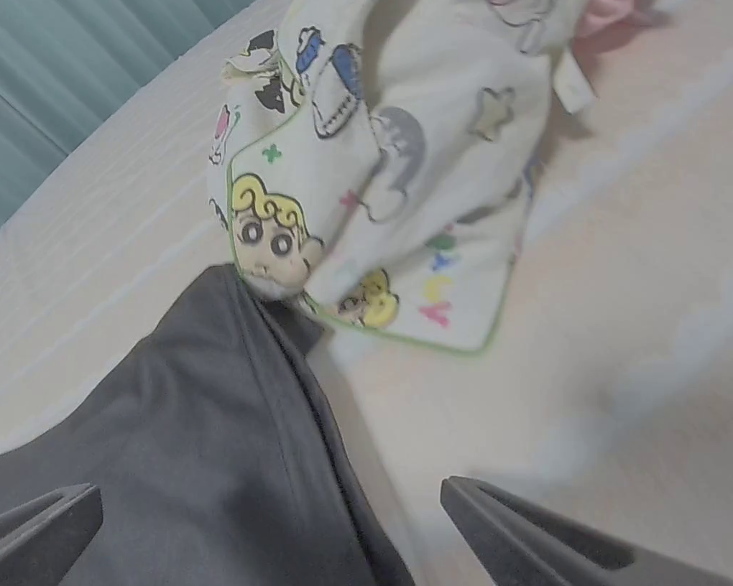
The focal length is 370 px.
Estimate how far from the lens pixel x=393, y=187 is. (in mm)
125 mm
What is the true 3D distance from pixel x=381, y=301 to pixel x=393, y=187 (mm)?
44 mm
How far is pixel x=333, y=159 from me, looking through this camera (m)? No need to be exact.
0.12 m
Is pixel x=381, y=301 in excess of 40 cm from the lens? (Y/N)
N
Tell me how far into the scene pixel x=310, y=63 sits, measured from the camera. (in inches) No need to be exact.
5 in
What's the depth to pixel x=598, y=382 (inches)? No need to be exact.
5 in
